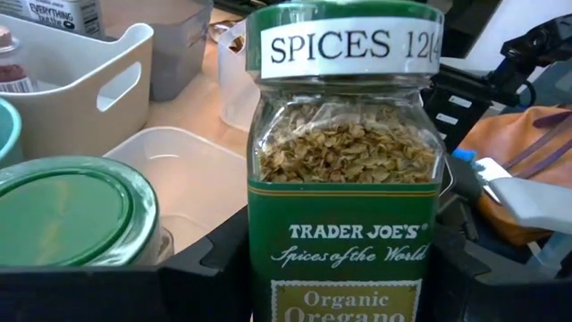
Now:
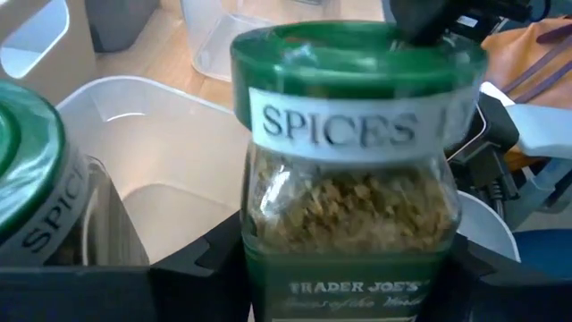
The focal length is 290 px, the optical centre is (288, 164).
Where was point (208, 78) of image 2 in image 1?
[231, 127]
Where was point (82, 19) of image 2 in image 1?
[147, 77]
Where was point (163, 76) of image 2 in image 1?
[196, 123]
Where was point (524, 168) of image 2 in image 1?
[530, 244]
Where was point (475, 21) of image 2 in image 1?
[470, 103]
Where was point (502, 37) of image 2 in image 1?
[501, 118]
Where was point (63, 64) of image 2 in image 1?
[128, 106]
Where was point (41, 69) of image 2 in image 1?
[115, 108]
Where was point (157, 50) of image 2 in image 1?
[194, 104]
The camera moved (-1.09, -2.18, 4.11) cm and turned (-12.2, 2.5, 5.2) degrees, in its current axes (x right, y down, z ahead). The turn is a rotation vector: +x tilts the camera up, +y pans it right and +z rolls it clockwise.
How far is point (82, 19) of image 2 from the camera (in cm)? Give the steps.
Same point in image 1: (147, 77)
Lens distortion: small
With the camera's turn undone = (147, 77) rotated by (12.2, -2.5, -5.2) degrees = (106, 17)
Shift in x = 106 - 82 = 24 px
Pixels from centre = 106 - 288 = -182 px
Depth = (focal length · move right - pixels from centre · move ahead) / shift = (290 · (-1.09) - (-182) · 4.11) / 24 = (-316.1 - (-748.02)) / 24 = 431.92 / 24 = 18.0 cm
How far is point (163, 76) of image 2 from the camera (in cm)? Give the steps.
Same point in image 1: (196, 123)
Lens distortion: small
With the camera's turn undone = (196, 123) rotated by (12.2, -2.5, -5.2) degrees = (170, 66)
Shift in y = 66 - 76 = -10 px
Pixels from centre = 66 - 164 = -98 px
Depth = (focal length · move down - pixels from centre · move ahead) / shift = (290 · (-2.18) - (-98) · 4.11) / (-10) = (-632.2 - (-402.78)) / (-10) = -229.42 / (-10) = 22.9 cm
